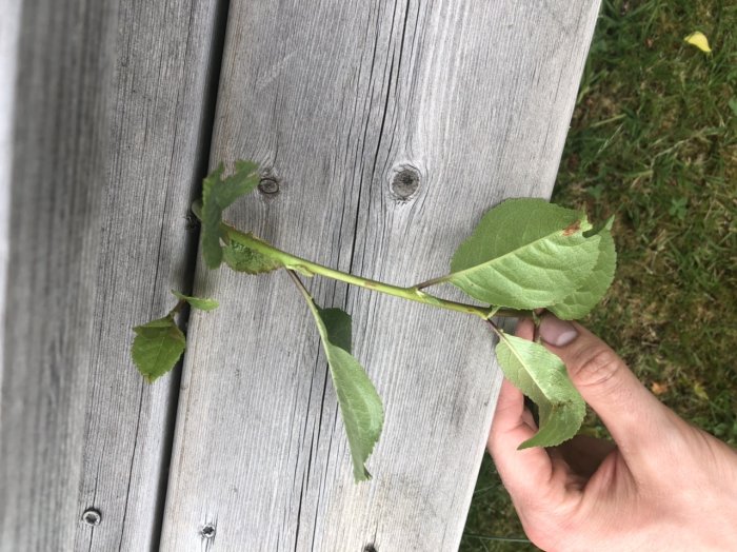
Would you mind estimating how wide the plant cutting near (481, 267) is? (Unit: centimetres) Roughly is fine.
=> Approximately 12 centimetres.
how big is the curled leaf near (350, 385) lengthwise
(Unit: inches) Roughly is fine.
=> Best guess, 3 inches.
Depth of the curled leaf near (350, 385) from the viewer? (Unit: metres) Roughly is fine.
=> Approximately 0.39 metres.
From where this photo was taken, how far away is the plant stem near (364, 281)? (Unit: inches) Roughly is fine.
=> It's about 15 inches away.
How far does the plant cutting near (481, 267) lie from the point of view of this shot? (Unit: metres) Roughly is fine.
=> Approximately 0.39 metres.
